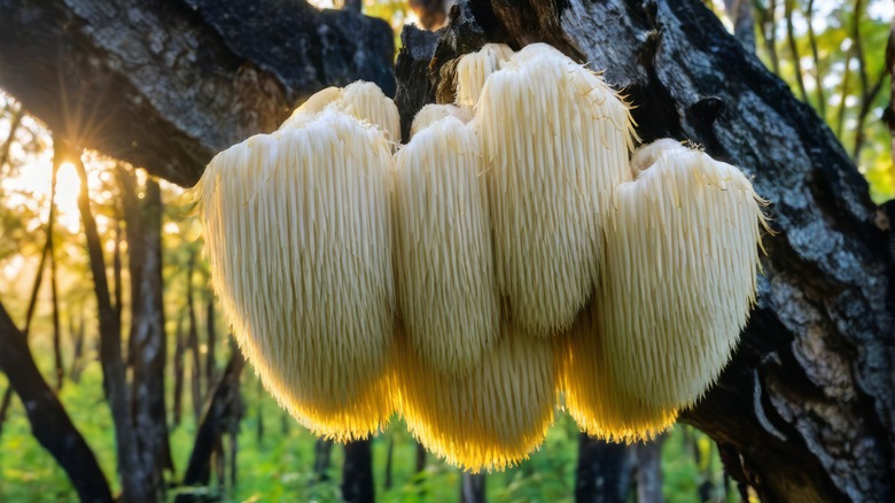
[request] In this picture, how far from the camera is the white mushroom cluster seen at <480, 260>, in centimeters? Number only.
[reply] 41.9
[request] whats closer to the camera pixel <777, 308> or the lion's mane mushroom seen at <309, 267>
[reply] lion's mane mushroom seen at <309, 267>
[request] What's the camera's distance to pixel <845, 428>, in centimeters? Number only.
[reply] 62.1
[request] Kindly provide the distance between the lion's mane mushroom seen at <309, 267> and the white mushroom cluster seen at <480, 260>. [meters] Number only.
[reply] 0.093
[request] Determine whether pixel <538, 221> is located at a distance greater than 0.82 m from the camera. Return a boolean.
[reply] false
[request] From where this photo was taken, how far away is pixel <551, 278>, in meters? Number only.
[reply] 0.420
